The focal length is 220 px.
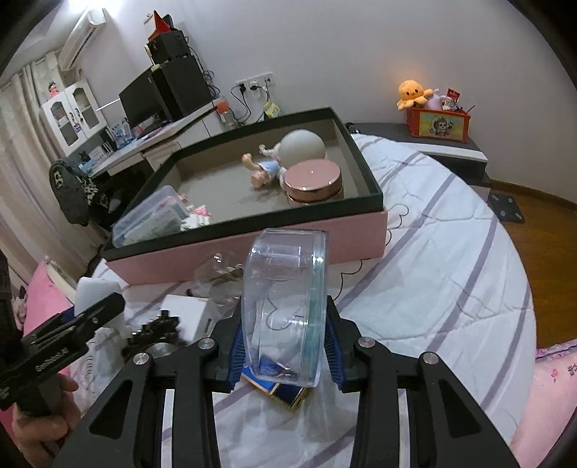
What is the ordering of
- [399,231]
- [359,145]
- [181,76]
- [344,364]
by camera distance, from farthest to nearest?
[181,76], [359,145], [399,231], [344,364]

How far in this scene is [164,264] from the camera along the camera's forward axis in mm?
182

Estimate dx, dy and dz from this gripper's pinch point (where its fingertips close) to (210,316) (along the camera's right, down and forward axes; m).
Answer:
(-0.057, 0.017, 0.029)

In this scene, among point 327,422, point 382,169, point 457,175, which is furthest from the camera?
point 457,175

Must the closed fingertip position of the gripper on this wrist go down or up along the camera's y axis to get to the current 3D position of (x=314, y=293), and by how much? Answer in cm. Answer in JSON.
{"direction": "up", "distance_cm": 1.9}

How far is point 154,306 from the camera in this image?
191mm

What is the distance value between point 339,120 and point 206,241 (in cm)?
20.9

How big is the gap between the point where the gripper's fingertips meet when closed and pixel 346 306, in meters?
0.045

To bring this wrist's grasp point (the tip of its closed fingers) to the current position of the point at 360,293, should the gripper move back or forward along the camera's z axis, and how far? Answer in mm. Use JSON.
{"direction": "forward", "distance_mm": 19}

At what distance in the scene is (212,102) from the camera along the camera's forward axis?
1110 mm

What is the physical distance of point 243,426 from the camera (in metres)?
0.105

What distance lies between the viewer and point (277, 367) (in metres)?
0.082

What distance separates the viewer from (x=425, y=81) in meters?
0.754

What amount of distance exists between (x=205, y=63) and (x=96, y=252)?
7.189 ft

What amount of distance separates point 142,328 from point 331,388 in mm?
143

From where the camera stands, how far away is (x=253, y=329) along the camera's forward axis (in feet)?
0.276

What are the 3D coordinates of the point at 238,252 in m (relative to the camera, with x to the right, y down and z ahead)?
(-0.033, 0.004, 0.162)

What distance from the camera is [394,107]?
952 millimetres

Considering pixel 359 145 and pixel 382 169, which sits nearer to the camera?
pixel 382 169

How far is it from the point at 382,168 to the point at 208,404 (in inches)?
10.51

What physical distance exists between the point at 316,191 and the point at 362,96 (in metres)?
1.212

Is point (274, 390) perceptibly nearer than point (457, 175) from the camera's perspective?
Yes

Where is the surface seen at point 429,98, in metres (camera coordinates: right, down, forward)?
(0.693, -0.710, 0.711)

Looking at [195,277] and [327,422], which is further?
[195,277]

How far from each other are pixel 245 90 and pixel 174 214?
4.278 ft

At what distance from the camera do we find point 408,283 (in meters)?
0.140

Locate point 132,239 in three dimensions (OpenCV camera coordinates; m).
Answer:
(-0.162, -0.008, 0.198)
